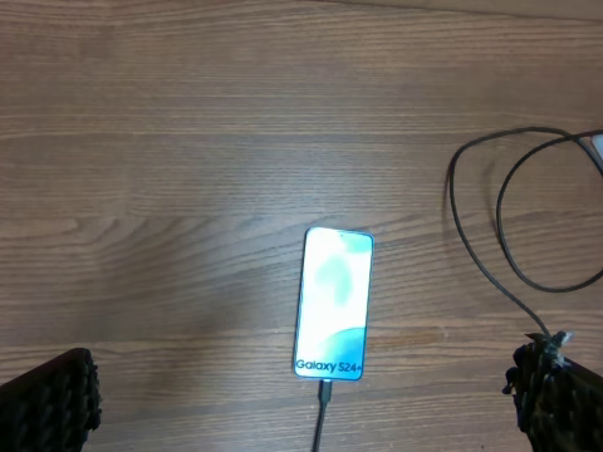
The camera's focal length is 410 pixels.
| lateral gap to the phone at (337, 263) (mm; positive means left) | -46 |
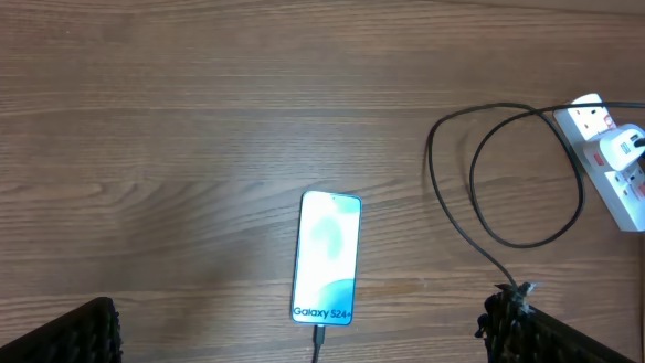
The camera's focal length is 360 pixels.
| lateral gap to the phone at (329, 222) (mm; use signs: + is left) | -46 |
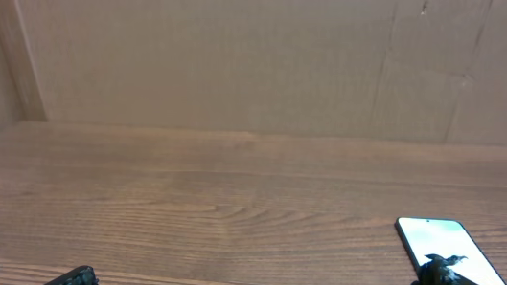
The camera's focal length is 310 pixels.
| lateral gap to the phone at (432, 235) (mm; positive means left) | -209 |
